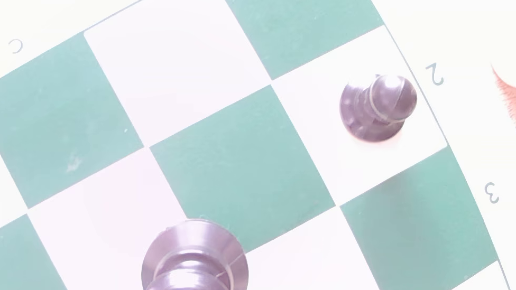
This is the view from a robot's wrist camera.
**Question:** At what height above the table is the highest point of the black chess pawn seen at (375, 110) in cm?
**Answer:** 3.0

